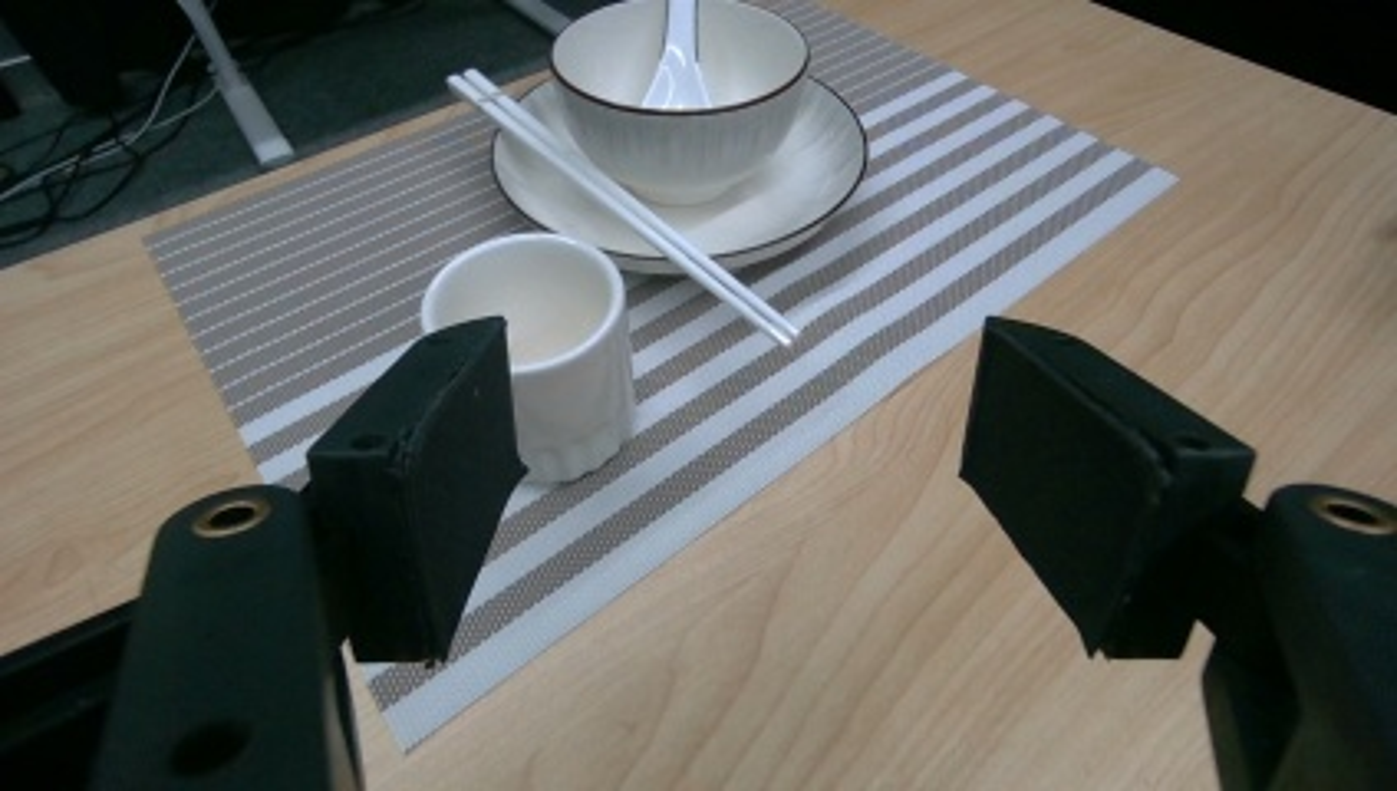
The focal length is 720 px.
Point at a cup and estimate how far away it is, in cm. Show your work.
Location: (535, 278)
Edges: (484, 246), (619, 445)
Size in the image = √((619 - 484)² + (445 - 246)²) = 240 px
Real size ≈ 8.4 cm
Depth = focal length × real size / size in the image = 720 × 8.4 / 240 = 25.2 cm
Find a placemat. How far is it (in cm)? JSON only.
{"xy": [996, 189], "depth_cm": 37.6}
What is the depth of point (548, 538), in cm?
25.0
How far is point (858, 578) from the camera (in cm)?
24.1
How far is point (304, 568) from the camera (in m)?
0.063
